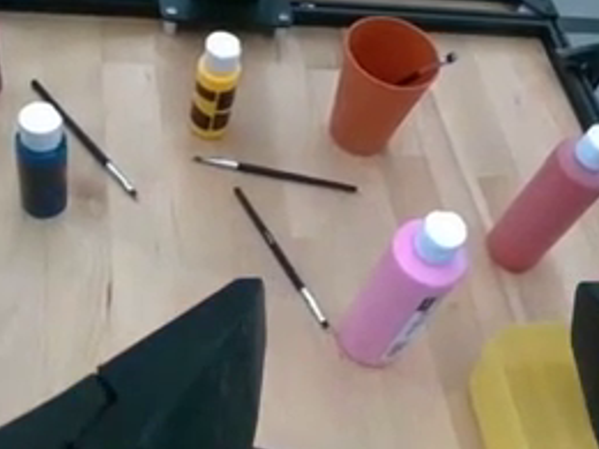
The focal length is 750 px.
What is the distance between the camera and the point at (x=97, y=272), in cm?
56.5 cm

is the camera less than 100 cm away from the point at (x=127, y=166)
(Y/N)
Y

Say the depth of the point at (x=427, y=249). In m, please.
0.449 m

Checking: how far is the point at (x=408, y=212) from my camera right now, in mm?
654 mm

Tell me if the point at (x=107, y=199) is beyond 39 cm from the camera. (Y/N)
Y

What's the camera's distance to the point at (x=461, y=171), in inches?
27.3 in

